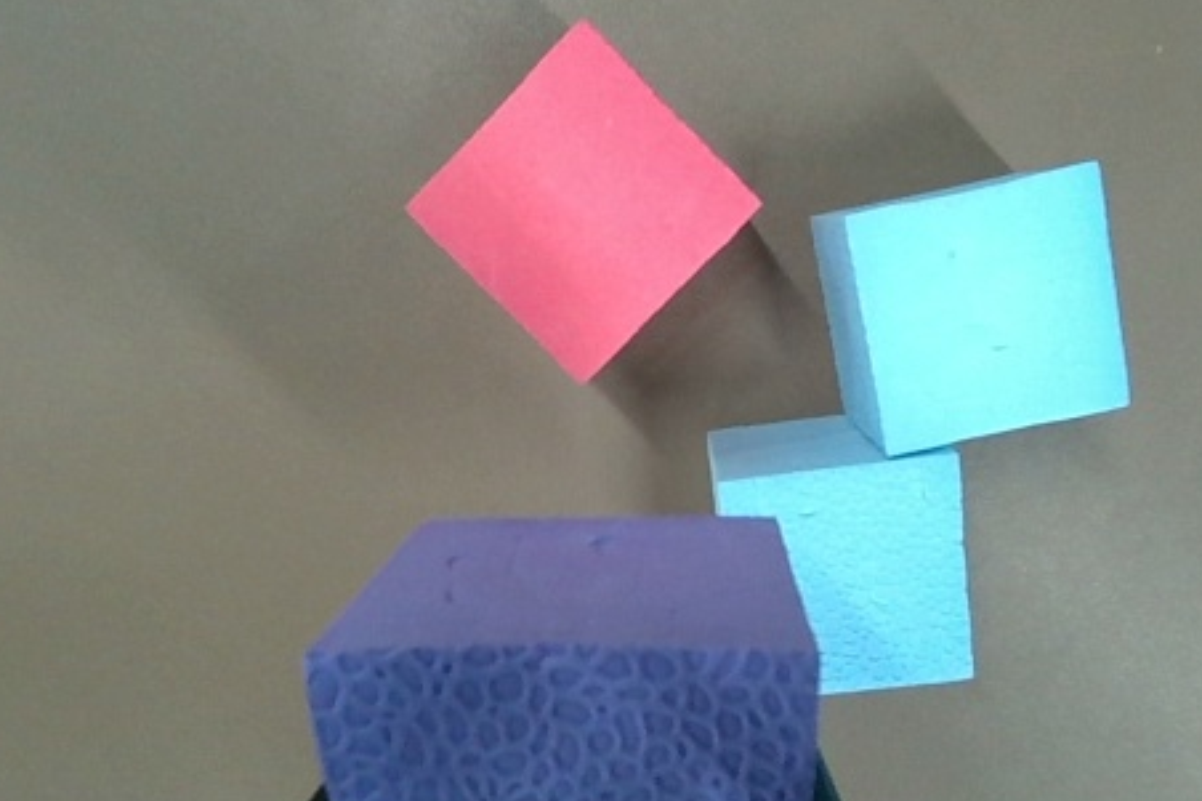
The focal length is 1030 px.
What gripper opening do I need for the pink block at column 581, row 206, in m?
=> 0.060 metres
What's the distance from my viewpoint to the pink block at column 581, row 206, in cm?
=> 24.4 centimetres
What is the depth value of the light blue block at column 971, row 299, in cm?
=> 24.6 centimetres
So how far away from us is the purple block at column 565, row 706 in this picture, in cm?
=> 12.3 centimetres
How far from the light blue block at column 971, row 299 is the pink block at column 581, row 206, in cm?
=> 9.6 centimetres
